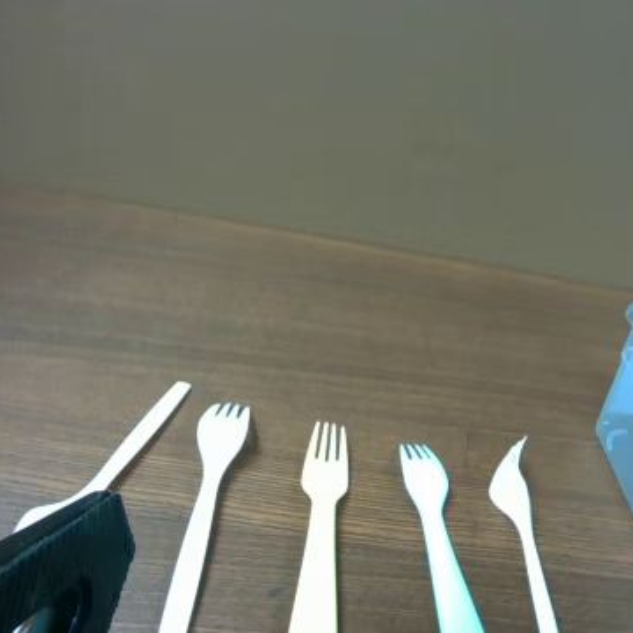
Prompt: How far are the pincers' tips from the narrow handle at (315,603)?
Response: 193 millimeters

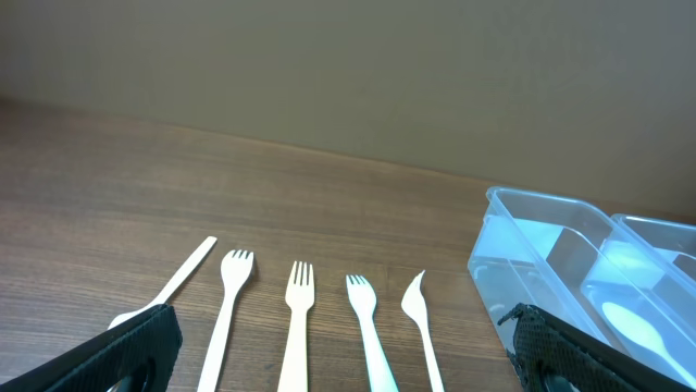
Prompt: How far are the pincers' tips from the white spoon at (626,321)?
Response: 388 millimeters

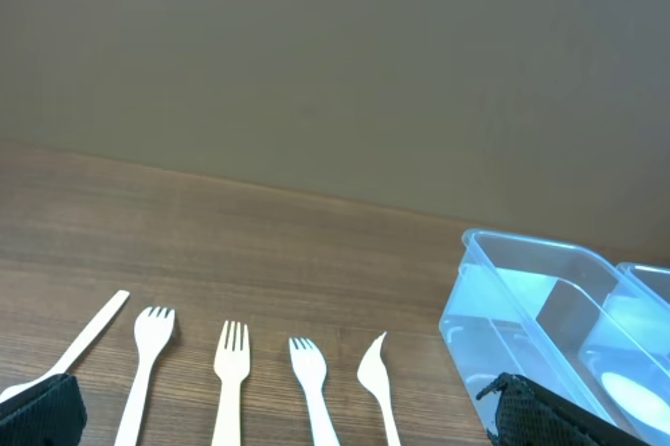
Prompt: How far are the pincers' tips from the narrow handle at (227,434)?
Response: 201 millimeters

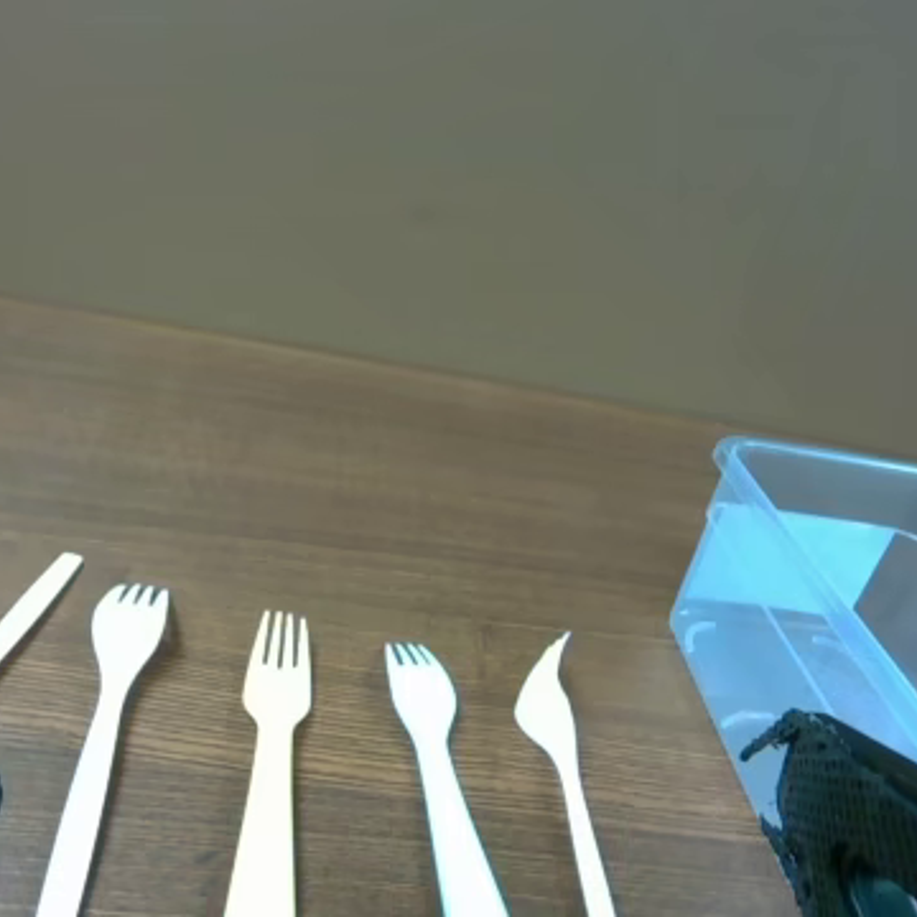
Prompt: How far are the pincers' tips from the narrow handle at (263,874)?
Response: 193 millimeters

